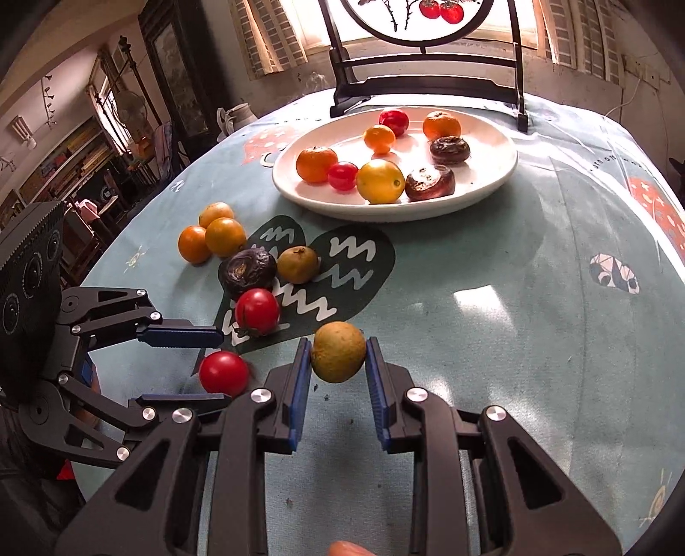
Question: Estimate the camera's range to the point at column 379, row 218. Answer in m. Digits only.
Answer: 0.179

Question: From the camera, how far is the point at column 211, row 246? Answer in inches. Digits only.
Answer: 8.8

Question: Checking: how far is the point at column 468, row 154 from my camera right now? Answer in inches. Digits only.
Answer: 8.6

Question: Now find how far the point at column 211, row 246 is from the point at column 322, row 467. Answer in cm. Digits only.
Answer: 20.2

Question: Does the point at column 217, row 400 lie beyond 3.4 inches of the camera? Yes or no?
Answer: yes

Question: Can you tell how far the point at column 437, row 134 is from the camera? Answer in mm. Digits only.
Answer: 249

